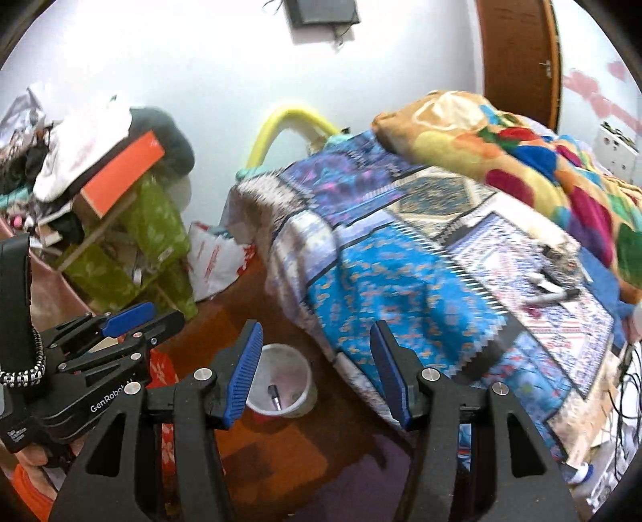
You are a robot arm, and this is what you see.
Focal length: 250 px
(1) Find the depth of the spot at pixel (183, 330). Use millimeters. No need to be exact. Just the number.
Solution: 920
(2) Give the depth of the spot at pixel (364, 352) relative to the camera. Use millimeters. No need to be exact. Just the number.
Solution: 341
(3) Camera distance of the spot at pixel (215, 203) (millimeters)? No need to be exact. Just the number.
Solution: 1138
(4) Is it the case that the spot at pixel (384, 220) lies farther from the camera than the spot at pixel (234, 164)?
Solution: No
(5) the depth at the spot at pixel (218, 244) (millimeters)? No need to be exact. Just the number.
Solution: 945
